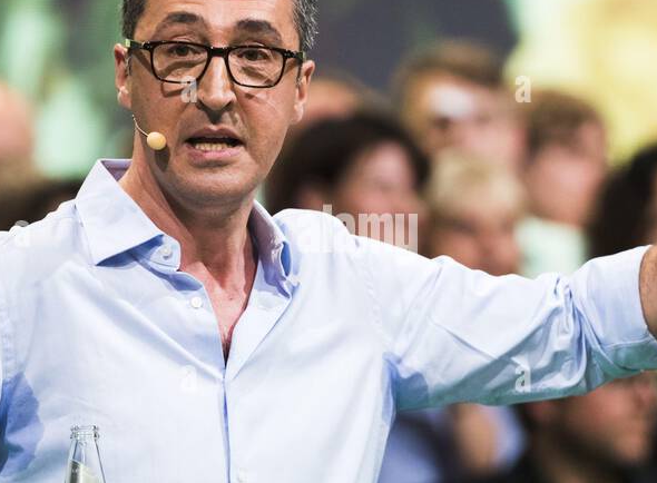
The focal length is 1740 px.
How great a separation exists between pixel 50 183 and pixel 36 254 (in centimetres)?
276

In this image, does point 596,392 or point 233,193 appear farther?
point 596,392

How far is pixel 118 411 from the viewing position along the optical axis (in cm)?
235

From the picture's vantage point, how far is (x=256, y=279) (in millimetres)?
2544

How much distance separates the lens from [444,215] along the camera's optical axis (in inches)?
200

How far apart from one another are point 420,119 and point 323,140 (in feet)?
1.09

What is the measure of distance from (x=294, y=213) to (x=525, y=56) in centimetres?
270

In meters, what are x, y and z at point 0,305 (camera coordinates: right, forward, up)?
(-0.45, 2.37, -0.09)

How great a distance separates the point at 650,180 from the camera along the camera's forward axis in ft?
17.1

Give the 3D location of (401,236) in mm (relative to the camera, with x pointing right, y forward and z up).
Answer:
(209, 4976, 14)

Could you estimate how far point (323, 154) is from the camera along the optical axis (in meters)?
5.03

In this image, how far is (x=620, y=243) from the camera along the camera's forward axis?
16.9ft

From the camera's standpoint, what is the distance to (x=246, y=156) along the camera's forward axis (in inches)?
97.1

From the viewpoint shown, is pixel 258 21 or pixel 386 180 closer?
pixel 258 21

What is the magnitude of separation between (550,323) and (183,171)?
60cm

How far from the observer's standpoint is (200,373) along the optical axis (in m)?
2.41

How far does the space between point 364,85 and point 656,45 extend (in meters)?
0.91

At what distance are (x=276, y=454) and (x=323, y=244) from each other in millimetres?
391

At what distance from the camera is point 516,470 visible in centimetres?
495

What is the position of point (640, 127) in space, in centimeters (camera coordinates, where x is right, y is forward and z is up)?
(95, 526, 35)

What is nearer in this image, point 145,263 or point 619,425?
point 145,263
